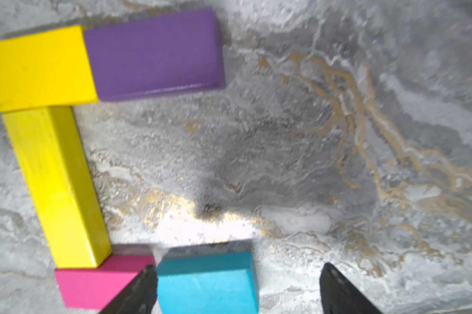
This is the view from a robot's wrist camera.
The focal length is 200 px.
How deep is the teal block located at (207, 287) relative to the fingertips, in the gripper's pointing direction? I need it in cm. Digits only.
0.9
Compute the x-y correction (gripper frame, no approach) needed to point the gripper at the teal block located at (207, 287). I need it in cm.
left by 1.9, down by 2.2
